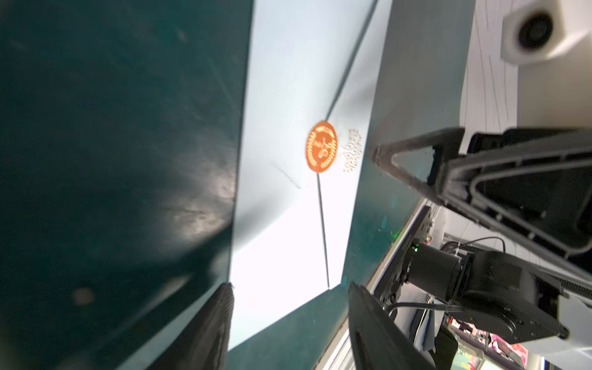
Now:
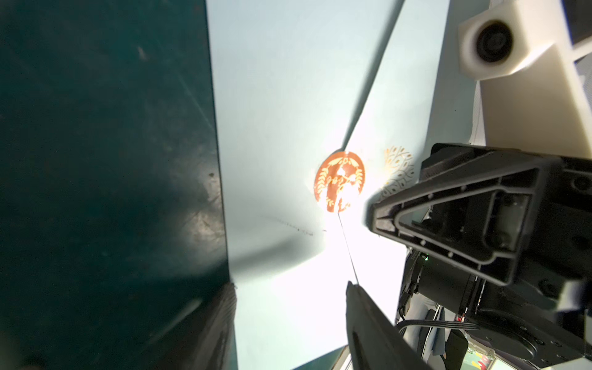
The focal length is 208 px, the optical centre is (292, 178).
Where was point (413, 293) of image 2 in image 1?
[404, 282]
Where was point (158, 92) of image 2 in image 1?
[191, 69]
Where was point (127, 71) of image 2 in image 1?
[170, 50]
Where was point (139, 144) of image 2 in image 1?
[176, 110]
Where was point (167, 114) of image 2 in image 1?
[198, 88]
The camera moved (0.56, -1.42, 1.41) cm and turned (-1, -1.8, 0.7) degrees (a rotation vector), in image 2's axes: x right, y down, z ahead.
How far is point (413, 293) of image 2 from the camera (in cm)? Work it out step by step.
Match in image 1: (404, 282)
Lens distortion: small, but non-square pixels can throw off triangulation
Depth by eye: about 29.8 cm
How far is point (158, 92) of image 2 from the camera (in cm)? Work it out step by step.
Match in image 1: (191, 69)
Lens distortion: small, but non-square pixels can throw off triangulation
Depth by eye: about 6.3 cm
